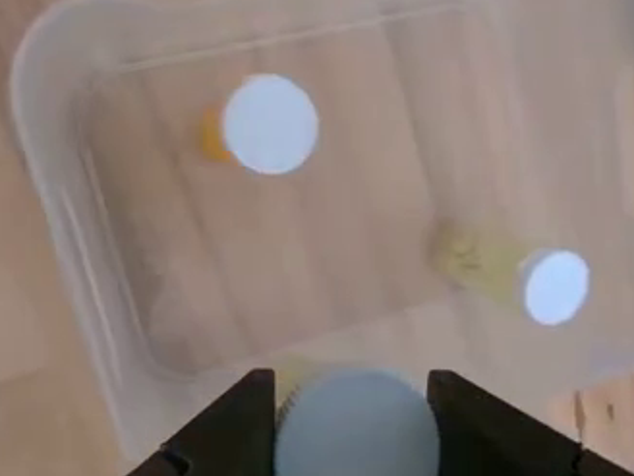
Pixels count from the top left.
Q1. Give me the width of the white cap at (271, 124), please.
A1. I'd say 26 millimeters.

